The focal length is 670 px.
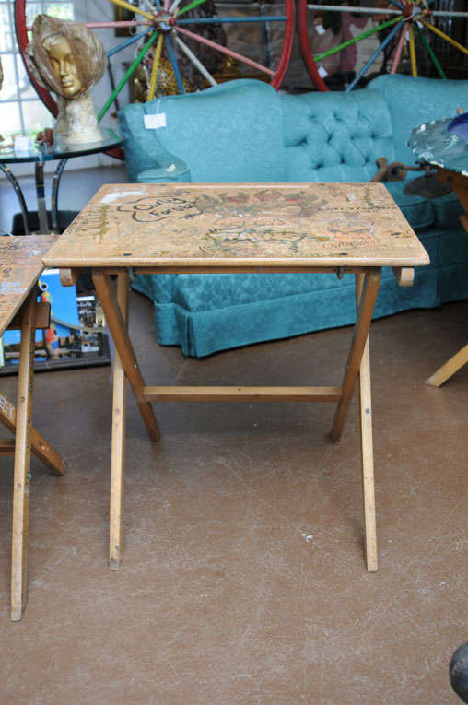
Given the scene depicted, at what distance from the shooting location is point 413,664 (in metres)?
1.44

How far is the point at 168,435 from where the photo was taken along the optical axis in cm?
230

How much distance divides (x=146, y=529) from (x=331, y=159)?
219cm

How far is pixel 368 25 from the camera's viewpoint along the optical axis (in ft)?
14.9

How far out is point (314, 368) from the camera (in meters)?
2.70

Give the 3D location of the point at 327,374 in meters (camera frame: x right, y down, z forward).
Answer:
(0.37, 0.09, 2.64)

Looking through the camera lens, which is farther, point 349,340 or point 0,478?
point 349,340

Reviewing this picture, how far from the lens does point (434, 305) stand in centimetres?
323

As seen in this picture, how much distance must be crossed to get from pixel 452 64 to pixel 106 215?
4467mm

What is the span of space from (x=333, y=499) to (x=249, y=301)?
1078 millimetres

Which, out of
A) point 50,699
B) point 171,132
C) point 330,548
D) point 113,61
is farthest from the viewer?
point 113,61

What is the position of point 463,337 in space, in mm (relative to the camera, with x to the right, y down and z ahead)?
(1008, -65, 2934)

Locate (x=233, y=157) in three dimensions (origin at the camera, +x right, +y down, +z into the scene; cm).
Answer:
(0, -88, 301)

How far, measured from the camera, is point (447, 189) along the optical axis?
282 cm

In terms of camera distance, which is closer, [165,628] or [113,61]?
[165,628]

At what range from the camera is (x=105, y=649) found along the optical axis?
1.49m

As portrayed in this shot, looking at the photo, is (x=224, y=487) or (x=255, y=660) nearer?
(x=255, y=660)

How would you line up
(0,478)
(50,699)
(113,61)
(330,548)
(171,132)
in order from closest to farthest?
(50,699)
(330,548)
(0,478)
(171,132)
(113,61)

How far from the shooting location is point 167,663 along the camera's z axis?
4.77ft

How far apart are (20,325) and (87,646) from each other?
2.56 ft

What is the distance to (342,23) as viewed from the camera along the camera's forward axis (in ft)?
15.0

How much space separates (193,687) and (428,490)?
3.03 ft

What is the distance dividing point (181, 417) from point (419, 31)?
3283 millimetres
